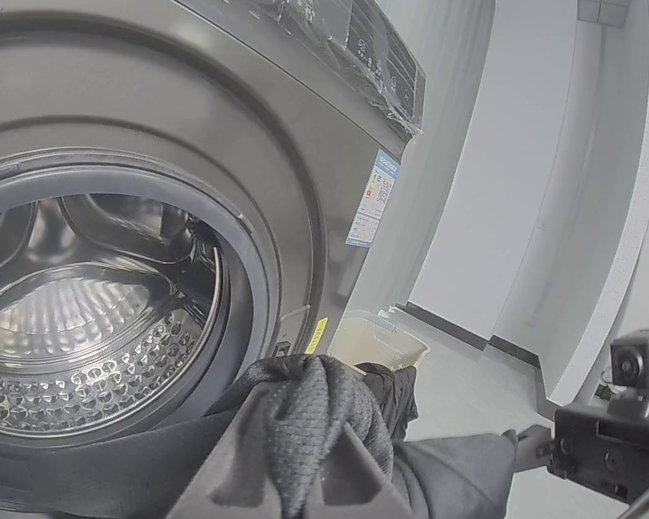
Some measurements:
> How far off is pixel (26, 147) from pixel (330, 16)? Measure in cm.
Roughly 23.1 cm.
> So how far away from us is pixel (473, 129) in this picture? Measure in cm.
Close to 233.2 cm.
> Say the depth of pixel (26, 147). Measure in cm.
That's 11.5 cm.
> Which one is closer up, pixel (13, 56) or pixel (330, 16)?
Pixel (13, 56) is nearer.
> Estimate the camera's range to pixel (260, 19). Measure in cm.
It's about 17.2 cm away.
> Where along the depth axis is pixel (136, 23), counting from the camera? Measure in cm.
It's roughly 12.1 cm from the lens.
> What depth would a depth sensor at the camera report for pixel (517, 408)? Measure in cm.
Roughly 155.3 cm from the viewpoint.
